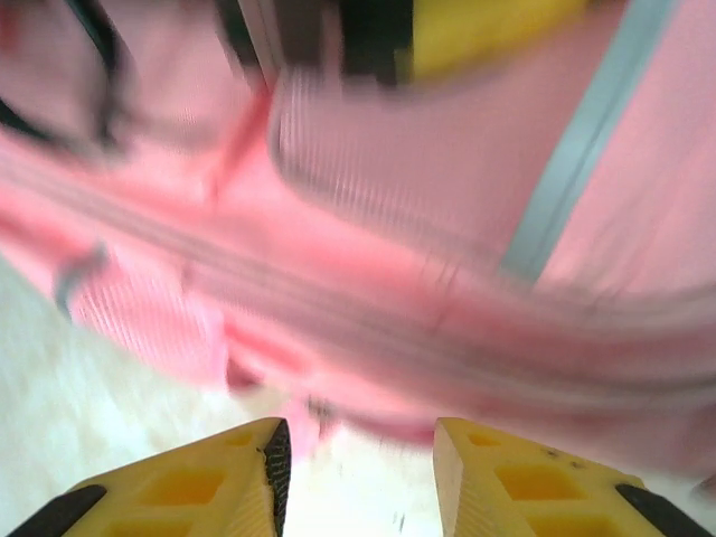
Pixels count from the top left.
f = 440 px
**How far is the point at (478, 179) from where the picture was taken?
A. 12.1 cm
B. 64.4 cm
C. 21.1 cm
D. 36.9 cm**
A. 12.1 cm

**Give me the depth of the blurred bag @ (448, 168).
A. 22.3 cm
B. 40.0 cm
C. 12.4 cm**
C. 12.4 cm

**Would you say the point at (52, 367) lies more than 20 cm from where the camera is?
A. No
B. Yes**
B. Yes

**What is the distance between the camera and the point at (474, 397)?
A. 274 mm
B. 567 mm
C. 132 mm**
C. 132 mm

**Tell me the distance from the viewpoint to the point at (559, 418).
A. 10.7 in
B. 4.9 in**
B. 4.9 in

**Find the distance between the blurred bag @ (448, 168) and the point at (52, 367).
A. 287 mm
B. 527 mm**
A. 287 mm

